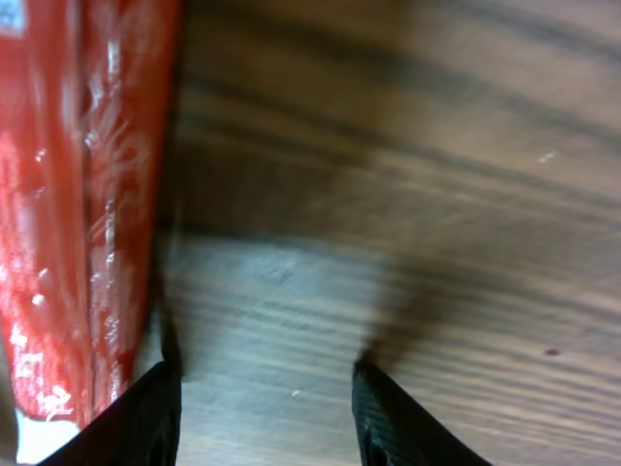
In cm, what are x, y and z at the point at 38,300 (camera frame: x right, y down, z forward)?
(-4.9, 1.2, 7.1)

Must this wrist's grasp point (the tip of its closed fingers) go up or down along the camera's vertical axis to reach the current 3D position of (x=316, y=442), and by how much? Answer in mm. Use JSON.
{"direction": "down", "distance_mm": 21}

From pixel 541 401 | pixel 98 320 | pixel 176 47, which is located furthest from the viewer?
pixel 541 401

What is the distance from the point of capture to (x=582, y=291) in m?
0.081

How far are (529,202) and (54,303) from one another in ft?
0.272

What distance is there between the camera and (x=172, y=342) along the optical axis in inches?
3.44

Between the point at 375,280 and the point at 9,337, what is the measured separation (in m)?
0.072

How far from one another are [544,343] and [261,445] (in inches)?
2.90

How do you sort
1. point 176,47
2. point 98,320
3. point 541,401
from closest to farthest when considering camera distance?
1. point 176,47
2. point 98,320
3. point 541,401

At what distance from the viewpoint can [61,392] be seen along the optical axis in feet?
0.276

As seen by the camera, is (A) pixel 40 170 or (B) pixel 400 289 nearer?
(A) pixel 40 170

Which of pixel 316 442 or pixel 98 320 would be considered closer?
pixel 98 320

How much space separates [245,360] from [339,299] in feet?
0.088

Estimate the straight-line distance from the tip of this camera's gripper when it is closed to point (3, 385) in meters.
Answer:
0.065

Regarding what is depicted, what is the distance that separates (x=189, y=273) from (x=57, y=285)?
2.3 centimetres

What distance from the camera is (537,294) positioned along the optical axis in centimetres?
8.1

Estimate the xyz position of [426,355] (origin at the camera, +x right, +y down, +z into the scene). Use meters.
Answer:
(0.024, 0.026, 0.091)

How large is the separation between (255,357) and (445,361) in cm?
4.1

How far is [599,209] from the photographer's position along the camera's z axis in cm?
7.1

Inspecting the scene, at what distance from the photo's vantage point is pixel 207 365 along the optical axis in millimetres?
92

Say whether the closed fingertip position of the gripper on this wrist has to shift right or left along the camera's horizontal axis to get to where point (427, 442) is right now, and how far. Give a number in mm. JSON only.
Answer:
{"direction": "right", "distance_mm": 26}

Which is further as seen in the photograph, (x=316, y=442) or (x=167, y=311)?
(x=316, y=442)

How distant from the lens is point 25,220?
62 millimetres

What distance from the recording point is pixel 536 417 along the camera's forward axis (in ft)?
0.346

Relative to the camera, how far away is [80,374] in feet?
0.269

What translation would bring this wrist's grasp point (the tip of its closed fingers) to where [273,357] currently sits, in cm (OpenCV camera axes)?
(0.1, -0.7, -0.3)

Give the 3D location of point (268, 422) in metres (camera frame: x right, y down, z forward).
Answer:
(-0.011, 0.048, 0.106)
